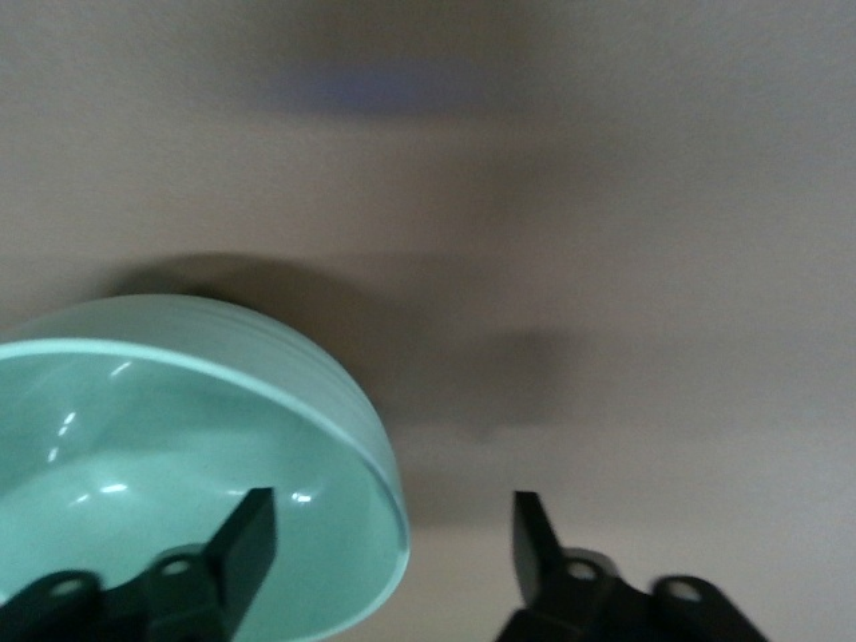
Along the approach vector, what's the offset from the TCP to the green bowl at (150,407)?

2.4cm

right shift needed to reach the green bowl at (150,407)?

nope

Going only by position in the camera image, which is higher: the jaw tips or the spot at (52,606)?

the jaw tips

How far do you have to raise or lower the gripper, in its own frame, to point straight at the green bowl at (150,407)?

up by 2.7cm

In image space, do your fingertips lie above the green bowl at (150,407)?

nope

